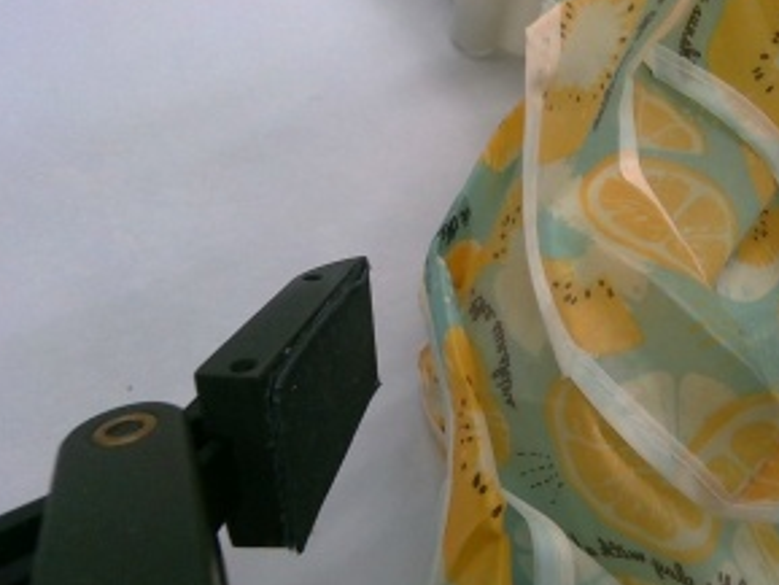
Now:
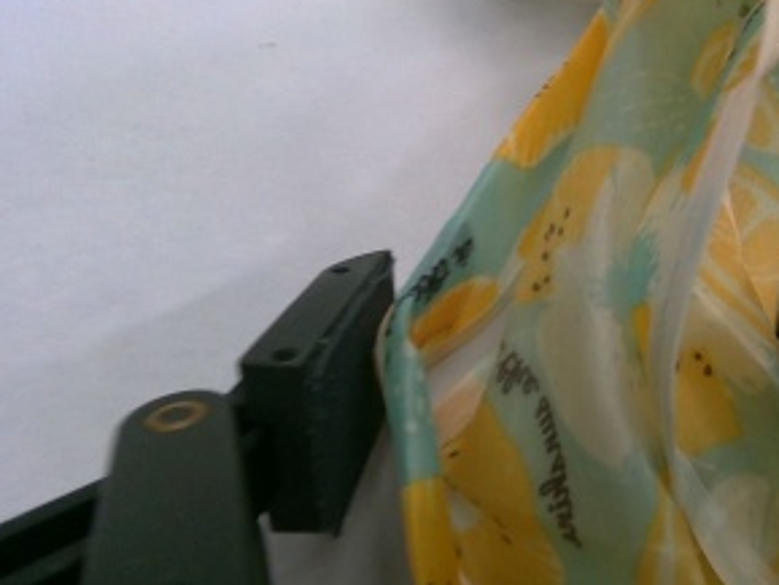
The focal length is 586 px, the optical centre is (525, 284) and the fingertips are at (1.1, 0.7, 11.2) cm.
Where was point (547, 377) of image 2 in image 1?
[501, 309]
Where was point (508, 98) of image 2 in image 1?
[479, 131]
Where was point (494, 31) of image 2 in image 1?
[471, 84]
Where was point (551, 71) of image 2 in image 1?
[512, 112]
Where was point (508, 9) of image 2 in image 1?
[483, 69]
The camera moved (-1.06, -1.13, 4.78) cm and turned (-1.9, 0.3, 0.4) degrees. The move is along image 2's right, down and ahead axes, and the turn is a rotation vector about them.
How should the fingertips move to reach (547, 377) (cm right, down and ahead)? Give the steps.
In image 1: (501, 309)
Lens distortion: small
With the camera's turn undone = (501, 309) rotated by (1.9, -0.3, -0.4) degrees = (498, 290)
Parallax in y = 290 - 377 = -87 px
Pixels from centre = 290 - 284 = 6 px
Depth = (focal length * move down - pixels from centre * move ahead) / parallax = (586 * (-1.13) - 6 * 4.78) / (-87) = (-662.18 - 28.68) / (-87) = -690.86 / (-87) = 7.9 cm
Right of the camera = (x - centre x) * depth / focal length = (547 - 525) * 7.9 / 586 = 0.3 cm
Down from the camera = (y - centre y) * depth / focal length = (377 - 284) * 7.9 / 586 = 1.3 cm
From the fingertips = (right, down, depth) - fingertips = (0.3, 1.3, 7.9) - (1.1, 0.7, 11.2) = (-0.8, 0.6, -3.3) cm
If I closed now, would that point be between the fingertips? maybe
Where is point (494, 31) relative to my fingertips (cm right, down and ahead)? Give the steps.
In image 1: (471, 84)
Lens distortion: small
With the camera's turn undone = (471, 84) rotated by (1.9, -0.3, -0.4) degrees = (466, 62)
Parallax in y = 62 - 31 = 31 px
Pixels from centre = 62 - 284 = -222 px
Depth = (focal length * move down - pixels from centre * move ahead) / parallax = (586 * (-1.13) - (-222) * 4.78) / 31 = (-662.18 - (-1061.16)) / 31 = 398.98 / 31 = 12.9 cm
Right of the camera = (x - centre x) * depth / focal length = (494 - 525) * 12.9 / 586 = -0.7 cm
Down from the camera = (y - centre y) * depth / focal length = (31 - 284) * 12.9 / 586 = -5.6 cm
From the fingertips = (right, down, depth) - fingertips = (-0.7, -5.6, 12.9) - (1.1, 0.7, 11.2) = (-1.8, -6.3, 1.7) cm
If I closed now, would that point be between the fingertips? no
